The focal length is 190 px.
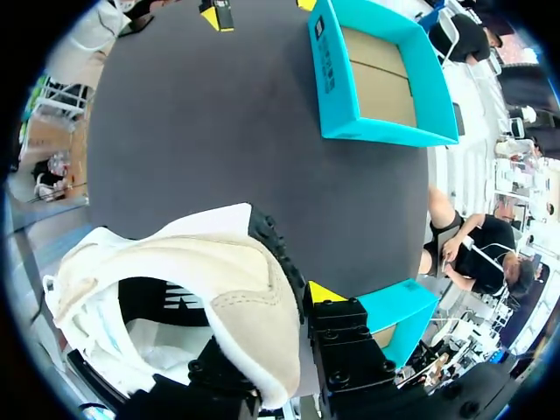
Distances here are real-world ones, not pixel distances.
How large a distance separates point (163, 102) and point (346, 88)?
1.227 ft

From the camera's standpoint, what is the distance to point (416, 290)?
419 mm

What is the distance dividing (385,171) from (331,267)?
0.264 m

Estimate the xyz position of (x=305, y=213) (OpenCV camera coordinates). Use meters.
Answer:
(0.027, -0.005, 0.381)

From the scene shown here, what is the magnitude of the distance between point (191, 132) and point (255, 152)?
0.472 ft

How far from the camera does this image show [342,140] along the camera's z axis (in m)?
0.363

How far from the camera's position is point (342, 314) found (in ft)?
0.258

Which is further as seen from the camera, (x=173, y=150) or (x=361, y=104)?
(x=361, y=104)

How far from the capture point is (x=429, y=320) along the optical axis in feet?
1.228

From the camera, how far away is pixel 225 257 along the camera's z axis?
8.0 cm

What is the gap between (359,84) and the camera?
33.6cm

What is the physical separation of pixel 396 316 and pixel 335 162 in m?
0.392

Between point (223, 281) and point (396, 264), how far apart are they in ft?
1.732

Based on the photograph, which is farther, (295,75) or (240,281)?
(295,75)

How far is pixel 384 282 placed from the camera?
467 mm

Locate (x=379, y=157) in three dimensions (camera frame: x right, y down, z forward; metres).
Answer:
(0.203, -0.135, 0.385)

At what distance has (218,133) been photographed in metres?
0.317

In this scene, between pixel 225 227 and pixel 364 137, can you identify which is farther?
pixel 364 137

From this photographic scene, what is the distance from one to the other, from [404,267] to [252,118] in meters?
0.567

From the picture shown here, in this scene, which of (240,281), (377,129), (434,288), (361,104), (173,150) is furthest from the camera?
(434,288)

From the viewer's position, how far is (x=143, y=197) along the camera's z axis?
309 millimetres

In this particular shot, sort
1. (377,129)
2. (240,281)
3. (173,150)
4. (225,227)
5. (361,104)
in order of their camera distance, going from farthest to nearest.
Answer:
(361,104), (173,150), (377,129), (225,227), (240,281)

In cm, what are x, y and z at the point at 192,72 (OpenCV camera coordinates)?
(-22.4, -31.9, 27.0)
